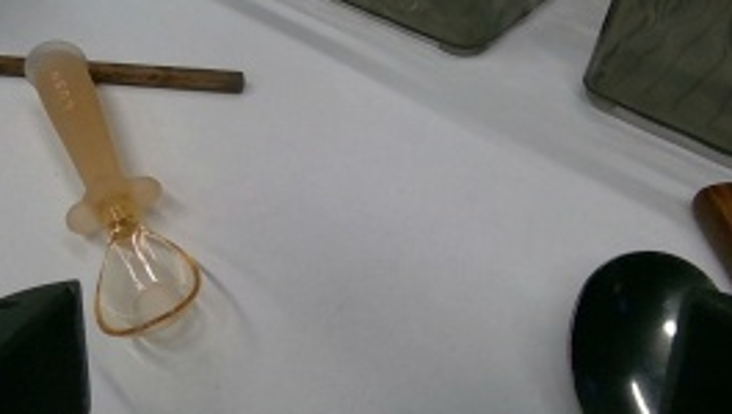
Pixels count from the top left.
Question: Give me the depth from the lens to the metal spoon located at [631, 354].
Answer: 12.8 cm.

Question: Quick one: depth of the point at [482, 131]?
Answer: 19.6 cm.

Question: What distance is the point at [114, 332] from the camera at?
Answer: 13.6 cm.

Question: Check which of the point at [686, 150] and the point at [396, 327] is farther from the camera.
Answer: The point at [686, 150].

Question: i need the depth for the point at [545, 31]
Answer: 23.5 cm.

